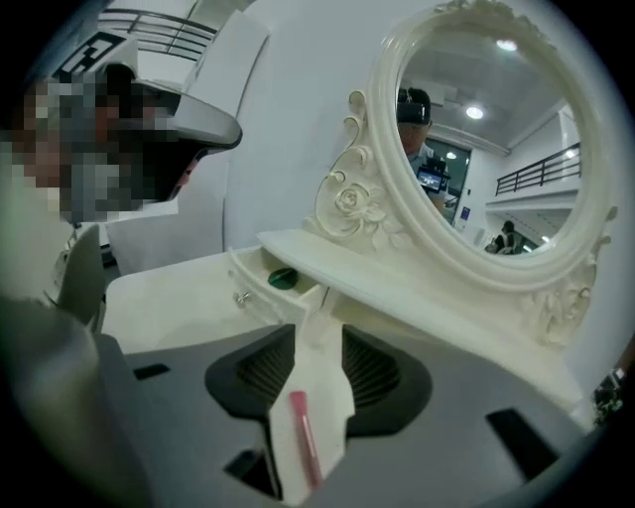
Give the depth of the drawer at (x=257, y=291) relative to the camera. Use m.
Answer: The camera is 0.175 m from the drawer at (x=257, y=291).
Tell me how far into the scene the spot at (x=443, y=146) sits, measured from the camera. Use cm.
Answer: About 19.5 cm.
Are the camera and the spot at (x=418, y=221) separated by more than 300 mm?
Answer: No.
